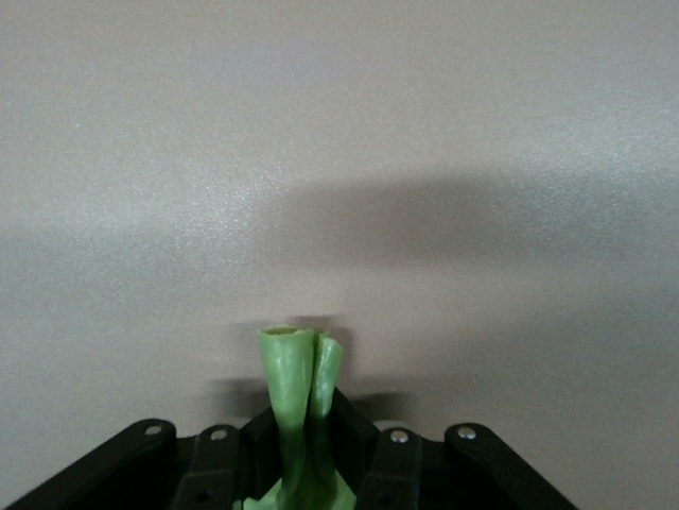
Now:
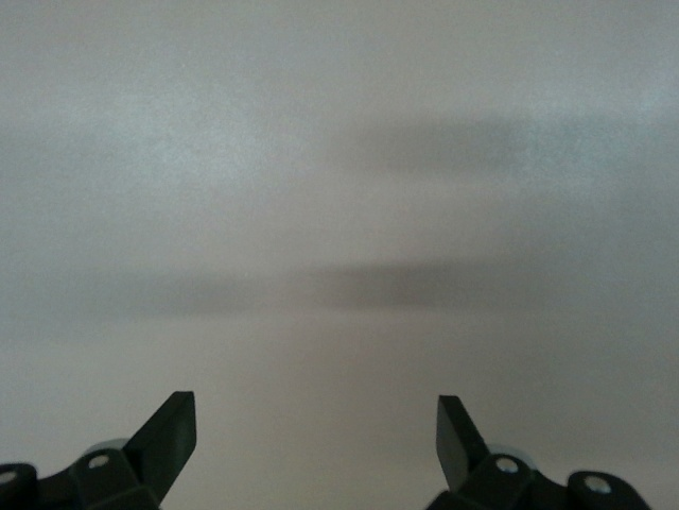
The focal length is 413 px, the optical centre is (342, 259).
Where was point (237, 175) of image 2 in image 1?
[220, 14]
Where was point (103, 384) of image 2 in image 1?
out of view
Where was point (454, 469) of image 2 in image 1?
on the gripper
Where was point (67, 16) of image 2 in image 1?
out of view
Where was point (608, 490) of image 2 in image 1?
on the gripper
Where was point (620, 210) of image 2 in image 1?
out of view
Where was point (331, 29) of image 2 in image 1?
out of view
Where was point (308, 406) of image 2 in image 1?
hidden
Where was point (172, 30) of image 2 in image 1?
out of view
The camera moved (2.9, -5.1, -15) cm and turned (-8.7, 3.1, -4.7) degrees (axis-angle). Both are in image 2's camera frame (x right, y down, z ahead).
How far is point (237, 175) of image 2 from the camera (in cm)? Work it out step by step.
In image 1: (220, 14)
Lens distortion: small
Corrected for the turn = (220, 14) rotated by (8.7, -3.1, 4.7) degrees = (206, -98)
Disparity in y = -98 − 175 = -273 px
Pixels from centre = -98 − 259 = -357 px
Depth = (focal length × move down − pixels from centre × move ahead) ÷ disparity = (413 × (-5.1) − (-357) × (-15)) ÷ (-273) = (-2106.3 − 5355) ÷ (-273) = -7461.3 ÷ (-273) = 27.3 cm
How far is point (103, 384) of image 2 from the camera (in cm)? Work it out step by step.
In image 1: out of view, so can't triangulate
Estimated depth ≈ 31.0 cm
